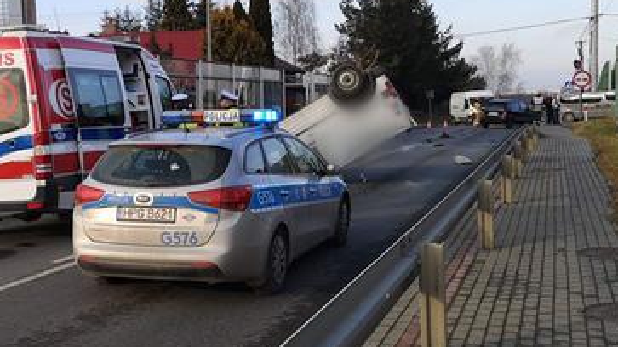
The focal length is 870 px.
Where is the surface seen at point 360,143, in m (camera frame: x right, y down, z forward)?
(1.00, -0.59, 17.58)

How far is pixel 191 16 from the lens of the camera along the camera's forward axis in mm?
75197

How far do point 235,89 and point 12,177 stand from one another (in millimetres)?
25951

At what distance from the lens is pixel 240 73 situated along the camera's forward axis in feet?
122

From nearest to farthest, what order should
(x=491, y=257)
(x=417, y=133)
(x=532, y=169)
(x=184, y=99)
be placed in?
(x=491, y=257) → (x=184, y=99) → (x=532, y=169) → (x=417, y=133)

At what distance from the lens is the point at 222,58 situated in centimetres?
6187

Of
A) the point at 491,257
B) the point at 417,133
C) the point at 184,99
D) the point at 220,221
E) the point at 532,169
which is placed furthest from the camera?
the point at 417,133

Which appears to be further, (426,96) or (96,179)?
(426,96)

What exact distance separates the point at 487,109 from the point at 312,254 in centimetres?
4038

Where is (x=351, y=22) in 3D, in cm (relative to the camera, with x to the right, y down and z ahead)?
(344, -1243, 7282)

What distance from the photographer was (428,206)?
14.3 meters

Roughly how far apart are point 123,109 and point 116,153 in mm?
4957

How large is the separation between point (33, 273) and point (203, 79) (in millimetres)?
23800

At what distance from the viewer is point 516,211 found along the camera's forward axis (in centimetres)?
1319

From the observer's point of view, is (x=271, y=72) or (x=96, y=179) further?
(x=271, y=72)

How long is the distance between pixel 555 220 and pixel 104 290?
21.9 ft

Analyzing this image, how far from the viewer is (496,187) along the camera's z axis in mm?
16727

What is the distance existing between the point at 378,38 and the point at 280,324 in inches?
2510

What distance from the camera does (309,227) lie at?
358 inches

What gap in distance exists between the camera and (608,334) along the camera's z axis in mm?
6354

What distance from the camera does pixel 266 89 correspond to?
138ft

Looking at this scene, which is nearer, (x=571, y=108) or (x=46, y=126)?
(x=46, y=126)

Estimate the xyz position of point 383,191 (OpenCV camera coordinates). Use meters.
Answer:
(1.40, 0.34, 16.76)
